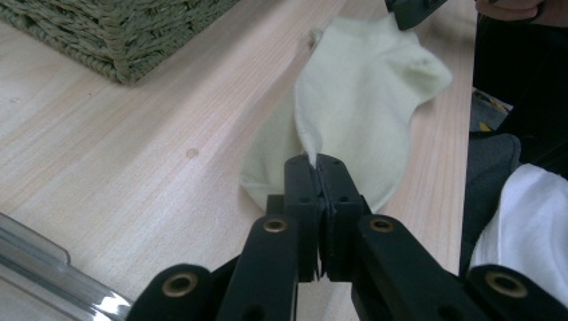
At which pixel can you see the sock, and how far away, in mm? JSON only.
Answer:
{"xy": [365, 100], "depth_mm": 149}

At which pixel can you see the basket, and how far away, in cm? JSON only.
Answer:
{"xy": [114, 34], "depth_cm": 12.9}

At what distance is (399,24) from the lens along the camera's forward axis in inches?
8.00

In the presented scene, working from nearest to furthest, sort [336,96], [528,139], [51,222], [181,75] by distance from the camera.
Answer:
[51,222], [336,96], [181,75], [528,139]

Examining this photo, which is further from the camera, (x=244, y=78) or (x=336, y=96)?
(x=244, y=78)

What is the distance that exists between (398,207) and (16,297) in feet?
0.56

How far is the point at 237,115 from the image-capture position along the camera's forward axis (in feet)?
0.55

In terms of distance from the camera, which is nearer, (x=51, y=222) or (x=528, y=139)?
(x=51, y=222)

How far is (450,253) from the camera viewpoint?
0.514ft

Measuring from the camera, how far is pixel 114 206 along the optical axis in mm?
123

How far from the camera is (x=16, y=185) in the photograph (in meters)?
0.12

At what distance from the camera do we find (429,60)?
182 millimetres

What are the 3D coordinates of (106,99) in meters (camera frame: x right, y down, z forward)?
(-0.092, -0.031, 0.148)

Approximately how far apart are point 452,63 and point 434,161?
0.13m

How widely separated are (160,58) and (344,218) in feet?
0.48

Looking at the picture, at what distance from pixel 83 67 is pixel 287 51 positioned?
0.411 feet

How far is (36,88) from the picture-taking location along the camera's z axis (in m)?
0.14

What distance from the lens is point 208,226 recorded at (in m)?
0.13

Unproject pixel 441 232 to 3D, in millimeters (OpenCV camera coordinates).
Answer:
(88, 40, 163)
